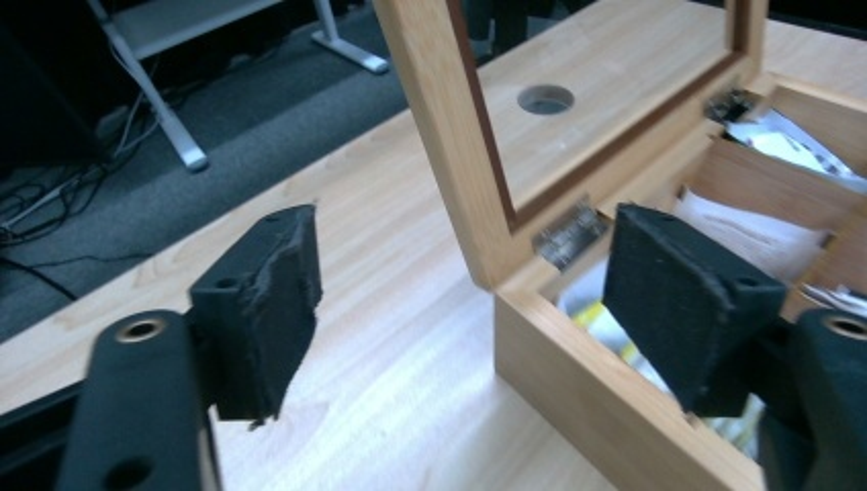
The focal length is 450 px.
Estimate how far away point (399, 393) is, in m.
0.235
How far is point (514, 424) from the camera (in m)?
0.218
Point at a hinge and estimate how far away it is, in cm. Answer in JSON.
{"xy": [579, 228], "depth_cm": 20.1}
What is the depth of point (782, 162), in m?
0.210
